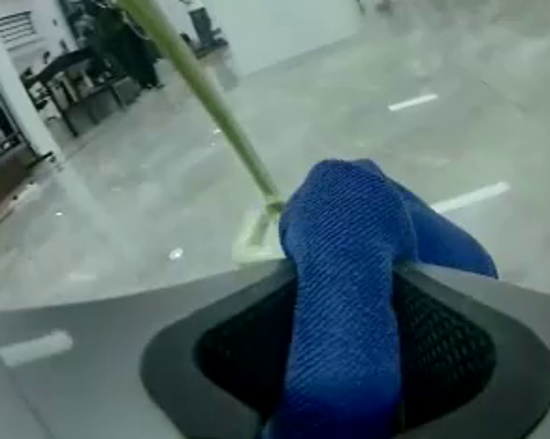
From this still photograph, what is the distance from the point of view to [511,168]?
10.82 inches

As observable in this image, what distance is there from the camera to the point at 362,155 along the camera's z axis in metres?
0.453

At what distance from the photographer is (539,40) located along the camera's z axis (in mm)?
407

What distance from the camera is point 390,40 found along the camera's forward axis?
89.1 centimetres

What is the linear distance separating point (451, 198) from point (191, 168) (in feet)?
2.102

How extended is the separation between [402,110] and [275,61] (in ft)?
3.628

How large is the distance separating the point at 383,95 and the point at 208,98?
523 mm

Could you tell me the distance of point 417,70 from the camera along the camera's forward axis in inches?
23.23

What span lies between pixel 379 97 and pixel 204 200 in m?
0.444

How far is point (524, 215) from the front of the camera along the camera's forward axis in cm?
23.3

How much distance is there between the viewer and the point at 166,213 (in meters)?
0.634

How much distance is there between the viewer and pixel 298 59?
1228mm

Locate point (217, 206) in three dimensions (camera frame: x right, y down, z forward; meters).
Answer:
(-0.107, -0.022, 0.556)

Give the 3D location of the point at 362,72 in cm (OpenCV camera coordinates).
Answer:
(25.1, -43.2, 74.4)

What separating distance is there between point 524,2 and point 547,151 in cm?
103.5

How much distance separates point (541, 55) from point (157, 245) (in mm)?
888

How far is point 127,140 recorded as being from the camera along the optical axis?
1.503 metres

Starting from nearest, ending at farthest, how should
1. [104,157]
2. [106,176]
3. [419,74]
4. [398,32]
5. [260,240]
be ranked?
[260,240]
[419,74]
[398,32]
[106,176]
[104,157]

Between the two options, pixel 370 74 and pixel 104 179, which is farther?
pixel 104 179

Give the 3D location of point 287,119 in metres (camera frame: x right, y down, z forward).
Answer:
(0.025, -0.256, 0.721)

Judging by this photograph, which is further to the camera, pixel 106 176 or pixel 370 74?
pixel 106 176

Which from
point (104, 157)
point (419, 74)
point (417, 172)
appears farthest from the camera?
point (104, 157)

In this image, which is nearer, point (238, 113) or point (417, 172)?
point (417, 172)
